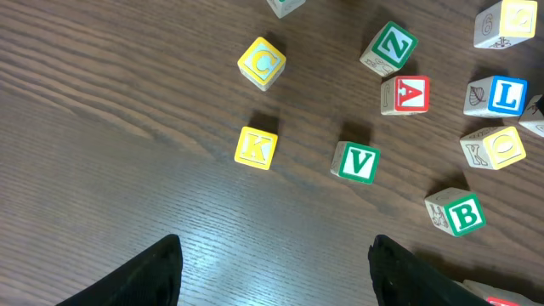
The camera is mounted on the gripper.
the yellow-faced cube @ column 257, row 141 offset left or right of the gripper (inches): 0.5 left
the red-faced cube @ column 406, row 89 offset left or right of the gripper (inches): 4.3 right
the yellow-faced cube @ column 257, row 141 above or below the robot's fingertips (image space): above
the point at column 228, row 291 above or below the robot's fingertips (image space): below
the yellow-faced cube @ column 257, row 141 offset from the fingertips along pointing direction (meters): 0.136
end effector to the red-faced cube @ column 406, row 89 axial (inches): 6.1
